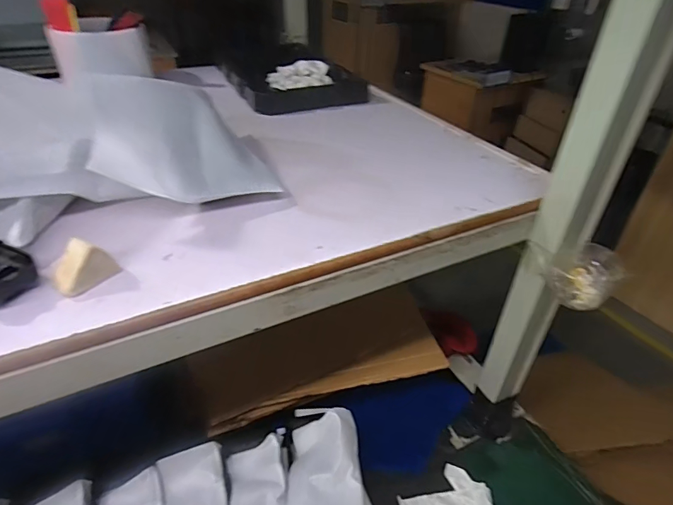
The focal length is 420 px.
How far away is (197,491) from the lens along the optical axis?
0.550 metres

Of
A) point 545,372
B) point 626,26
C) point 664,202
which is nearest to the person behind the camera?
point 626,26

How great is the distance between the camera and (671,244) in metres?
1.995

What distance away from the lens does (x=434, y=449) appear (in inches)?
28.16

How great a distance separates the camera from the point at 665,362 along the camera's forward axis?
160.8 cm

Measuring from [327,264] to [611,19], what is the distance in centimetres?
35.0

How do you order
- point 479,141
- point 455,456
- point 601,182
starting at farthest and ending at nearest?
point 455,456, point 479,141, point 601,182

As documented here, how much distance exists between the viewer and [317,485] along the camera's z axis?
0.545 m

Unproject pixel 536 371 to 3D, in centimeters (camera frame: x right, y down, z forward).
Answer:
(49.9, 29.7, 103.8)

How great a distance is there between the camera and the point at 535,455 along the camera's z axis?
2.370 feet

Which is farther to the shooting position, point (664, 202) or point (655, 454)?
point (664, 202)

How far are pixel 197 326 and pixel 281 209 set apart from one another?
167 millimetres

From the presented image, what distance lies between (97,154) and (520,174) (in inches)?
19.44

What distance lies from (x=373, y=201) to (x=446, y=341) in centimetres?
49.3

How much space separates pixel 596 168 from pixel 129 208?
50.5 cm

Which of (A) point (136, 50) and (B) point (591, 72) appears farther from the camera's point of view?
(A) point (136, 50)

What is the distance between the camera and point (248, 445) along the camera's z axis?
60.9 centimetres

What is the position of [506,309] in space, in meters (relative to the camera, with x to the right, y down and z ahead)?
(0.246, 0.083, 0.603)

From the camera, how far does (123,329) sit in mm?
338

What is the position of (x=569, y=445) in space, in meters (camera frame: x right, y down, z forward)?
(0.467, 0.388, 0.834)

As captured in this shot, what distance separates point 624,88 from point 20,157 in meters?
0.609

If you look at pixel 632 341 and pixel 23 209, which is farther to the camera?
pixel 632 341

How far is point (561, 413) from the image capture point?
894 mm
